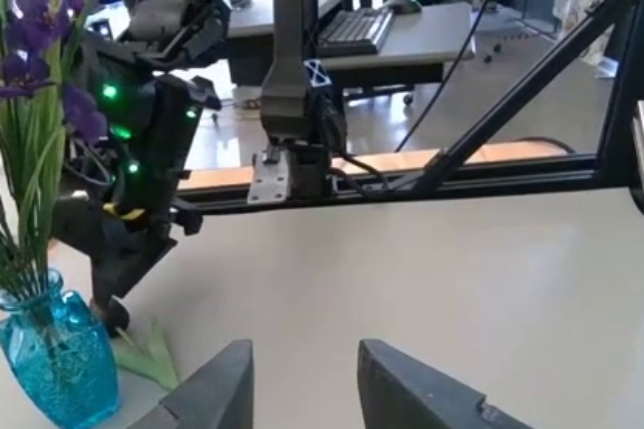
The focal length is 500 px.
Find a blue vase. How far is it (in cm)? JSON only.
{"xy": [53, 338], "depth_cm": 34.9}
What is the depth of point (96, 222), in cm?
39.5
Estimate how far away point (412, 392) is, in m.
0.08
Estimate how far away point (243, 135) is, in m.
3.50
